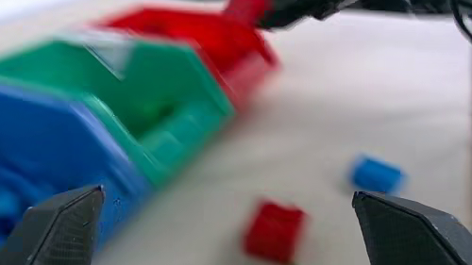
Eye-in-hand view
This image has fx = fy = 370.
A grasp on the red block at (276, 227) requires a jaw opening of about 2.8 centimetres.
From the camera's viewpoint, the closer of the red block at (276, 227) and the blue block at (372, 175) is the red block.
